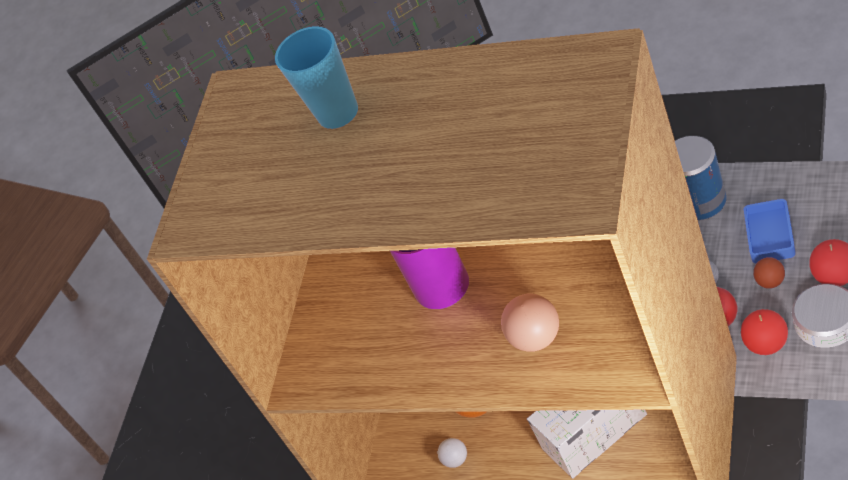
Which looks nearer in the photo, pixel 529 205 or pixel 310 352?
pixel 529 205

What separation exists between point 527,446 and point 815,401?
3.762 feet

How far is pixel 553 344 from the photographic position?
68.30 inches

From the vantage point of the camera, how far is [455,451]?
6.620 ft

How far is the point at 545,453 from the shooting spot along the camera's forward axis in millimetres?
2013

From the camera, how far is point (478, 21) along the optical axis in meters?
2.332

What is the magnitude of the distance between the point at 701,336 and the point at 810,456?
1.239 metres

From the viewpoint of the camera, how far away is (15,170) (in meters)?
4.223

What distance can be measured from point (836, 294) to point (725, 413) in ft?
0.765

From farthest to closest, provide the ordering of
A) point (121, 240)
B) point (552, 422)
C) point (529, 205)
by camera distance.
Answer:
point (121, 240) > point (552, 422) > point (529, 205)

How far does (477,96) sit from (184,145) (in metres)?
0.760

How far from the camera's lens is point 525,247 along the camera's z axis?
1.838 m

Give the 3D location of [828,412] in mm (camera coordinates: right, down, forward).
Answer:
(799, 341, 2956)

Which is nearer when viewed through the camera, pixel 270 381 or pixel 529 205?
pixel 529 205

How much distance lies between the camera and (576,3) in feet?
12.841

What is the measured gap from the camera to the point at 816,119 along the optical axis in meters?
2.229

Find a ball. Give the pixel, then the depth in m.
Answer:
(530, 322), 1.690 m

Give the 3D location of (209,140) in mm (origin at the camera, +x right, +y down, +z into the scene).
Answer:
(-239, -111, 1670)
